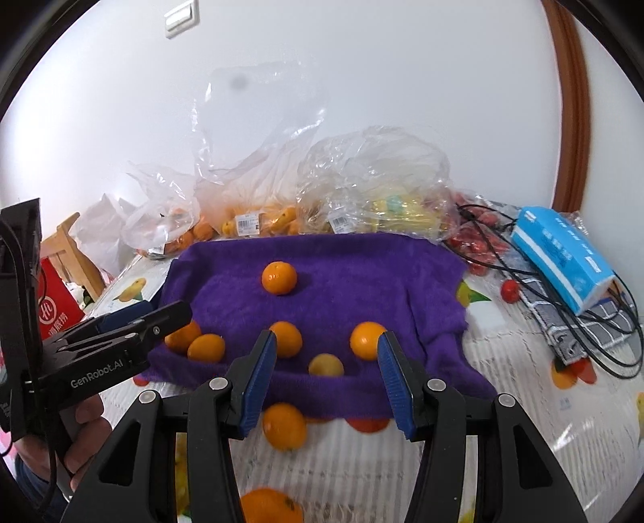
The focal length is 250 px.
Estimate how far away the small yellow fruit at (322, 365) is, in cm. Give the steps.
True size ≈ 2.6 cm
Opposite edges: (308, 365), (343, 365)
Apparent size = 343 − 308 = 35 px
Depth = focal length × true size / apparent size = 250 × 2.6 / 35 = 18.6 cm
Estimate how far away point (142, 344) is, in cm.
9.7
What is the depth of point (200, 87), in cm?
35.1
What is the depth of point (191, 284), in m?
0.30
